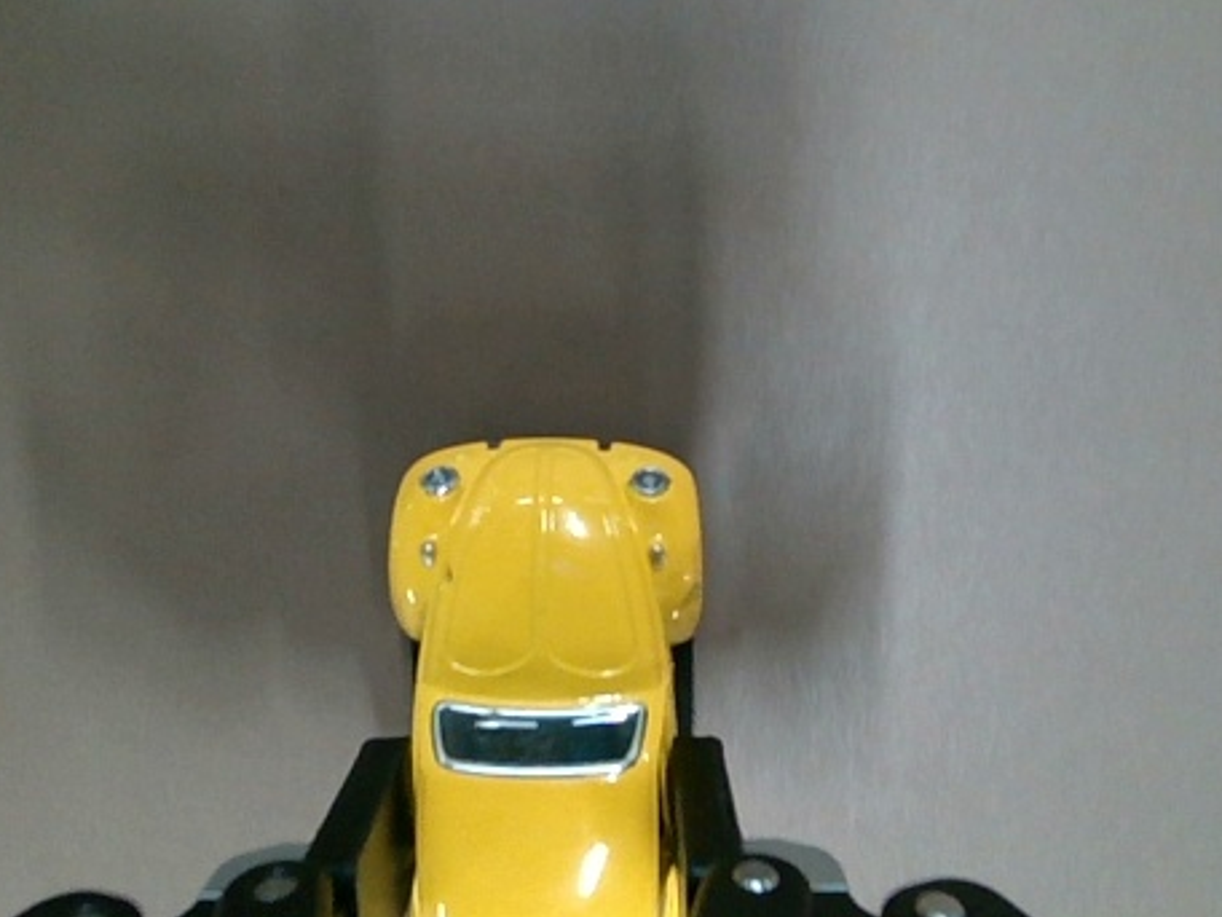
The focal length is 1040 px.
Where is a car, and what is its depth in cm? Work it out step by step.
Position in the image: (542, 727)
Endpoints: (411, 742), (671, 742)
Span in pixels = 671 - 411 = 260 px
True span ≈ 3.2 cm
Depth = focal length × true span / span in pixels = 1040 × 3.2 / 260 = 12.8 cm
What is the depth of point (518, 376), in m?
0.169
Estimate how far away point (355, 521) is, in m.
0.174
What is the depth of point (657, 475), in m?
0.145
